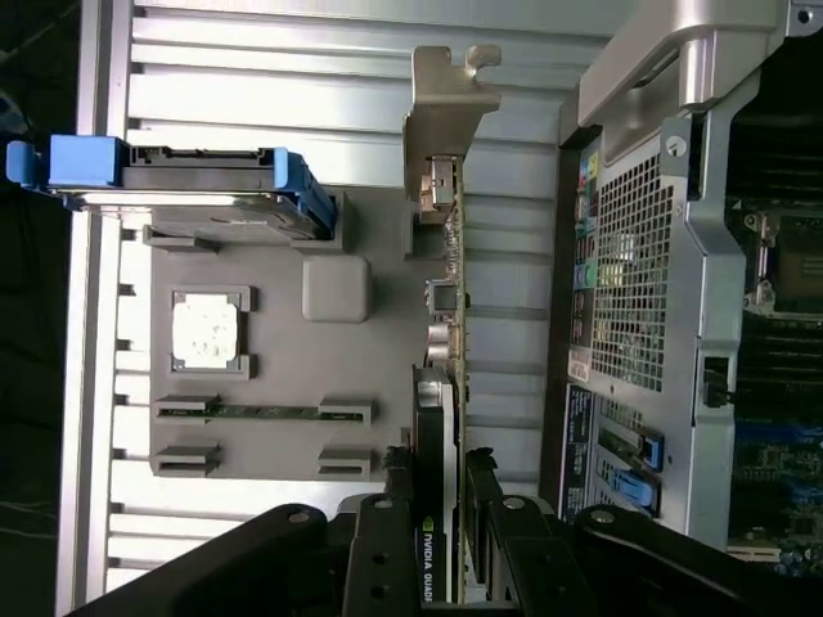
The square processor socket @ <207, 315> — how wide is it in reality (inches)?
I'd say 1.9 in.
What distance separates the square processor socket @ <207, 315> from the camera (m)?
Estimated at 0.342 m.
